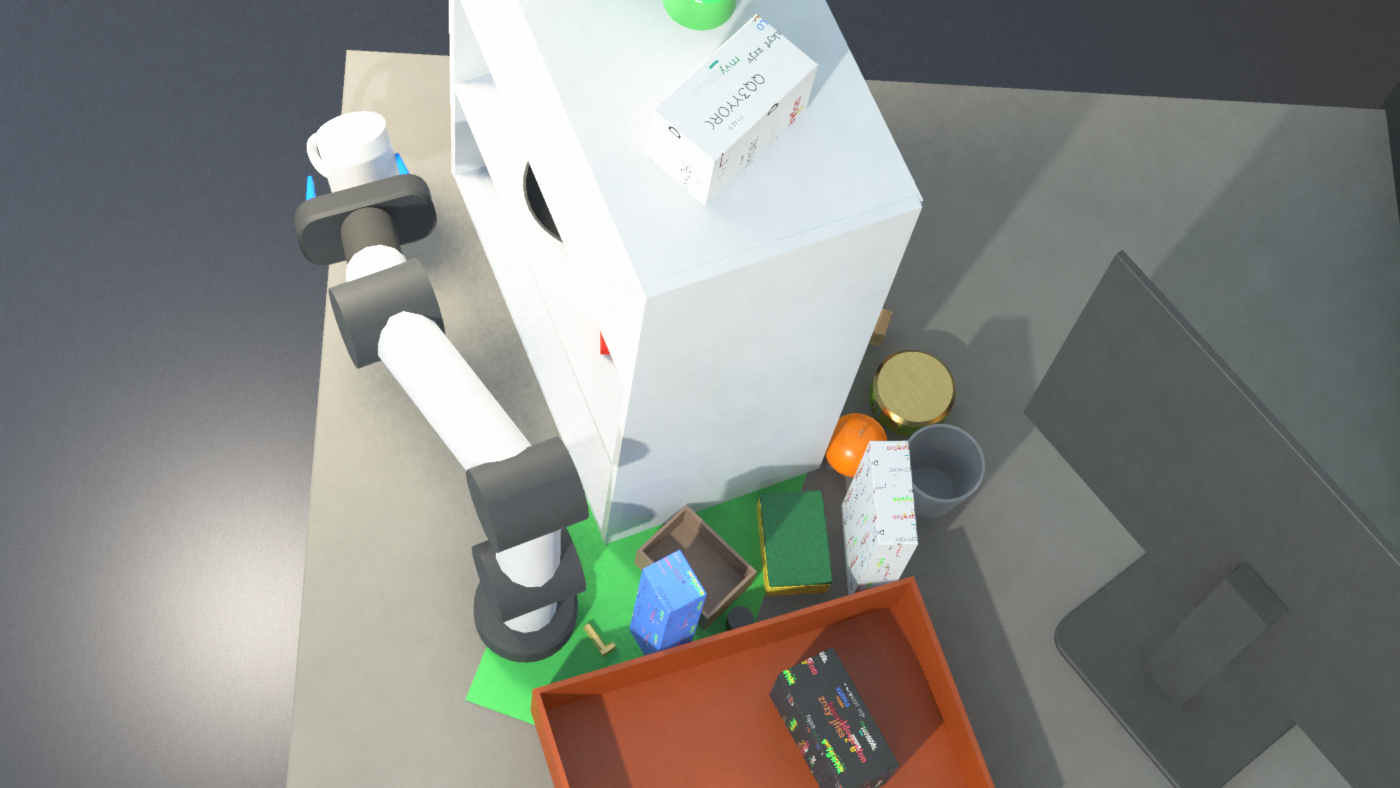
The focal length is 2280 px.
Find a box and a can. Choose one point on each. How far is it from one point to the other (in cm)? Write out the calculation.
Box: pixel (832, 724), depth ~ 211.0 cm
Can: pixel (911, 392), depth ~ 229.9 cm
Difference in the image plane ~ 32.0 cm
Depth difference = 229.9 - 211.0 = 18.9 cm
Distance = sqrt(difference in the image plane**2 + depth difference**2) = sqrt(32.0**2 + 18.9**2) = 37.2 cm
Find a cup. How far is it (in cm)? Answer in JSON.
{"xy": [943, 468], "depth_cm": 229.8}
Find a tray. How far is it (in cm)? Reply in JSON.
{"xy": [703, 558], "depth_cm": 224.2}
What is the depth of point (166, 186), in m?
3.03
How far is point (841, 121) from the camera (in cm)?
179.7
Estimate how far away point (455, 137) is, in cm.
229.9
